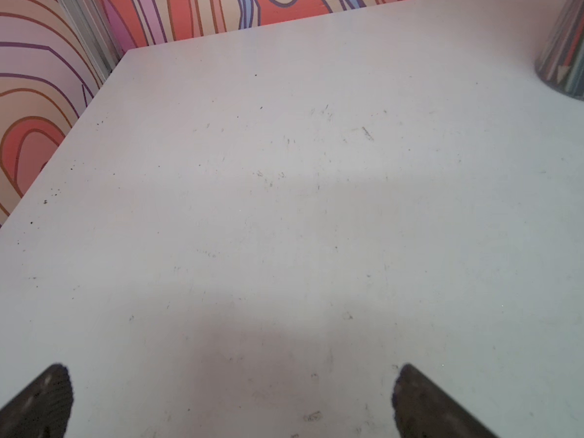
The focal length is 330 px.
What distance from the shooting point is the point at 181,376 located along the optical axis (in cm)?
17.1

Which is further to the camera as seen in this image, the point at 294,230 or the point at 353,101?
the point at 353,101

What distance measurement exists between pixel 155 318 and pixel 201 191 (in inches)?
3.76

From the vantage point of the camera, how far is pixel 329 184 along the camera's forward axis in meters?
0.237

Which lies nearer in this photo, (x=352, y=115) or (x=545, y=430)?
(x=545, y=430)

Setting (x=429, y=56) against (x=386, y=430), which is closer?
(x=386, y=430)

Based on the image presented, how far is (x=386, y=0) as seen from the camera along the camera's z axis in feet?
1.313

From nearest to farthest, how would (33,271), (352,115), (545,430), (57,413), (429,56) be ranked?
1. (57,413)
2. (545,430)
3. (33,271)
4. (352,115)
5. (429,56)

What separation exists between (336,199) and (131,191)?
164 millimetres

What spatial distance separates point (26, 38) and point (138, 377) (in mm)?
376

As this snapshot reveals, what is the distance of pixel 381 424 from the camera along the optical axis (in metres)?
0.156

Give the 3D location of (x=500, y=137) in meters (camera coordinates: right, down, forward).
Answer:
(0.134, -0.052, 0.247)

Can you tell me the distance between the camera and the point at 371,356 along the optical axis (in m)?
0.172

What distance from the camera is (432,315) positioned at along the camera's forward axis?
182 millimetres

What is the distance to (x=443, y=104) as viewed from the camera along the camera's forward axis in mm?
274

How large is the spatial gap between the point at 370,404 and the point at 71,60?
478mm

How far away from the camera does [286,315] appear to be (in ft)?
0.610

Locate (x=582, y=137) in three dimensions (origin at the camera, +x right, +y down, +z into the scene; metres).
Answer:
(0.174, -0.048, 0.240)

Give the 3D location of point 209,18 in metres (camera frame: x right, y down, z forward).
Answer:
(-0.109, -0.249, 0.410)

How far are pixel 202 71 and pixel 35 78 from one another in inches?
7.81

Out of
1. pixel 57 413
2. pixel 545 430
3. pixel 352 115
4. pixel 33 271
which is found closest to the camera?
pixel 57 413

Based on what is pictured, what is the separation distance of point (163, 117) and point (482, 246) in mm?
277

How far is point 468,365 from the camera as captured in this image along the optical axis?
0.551 feet
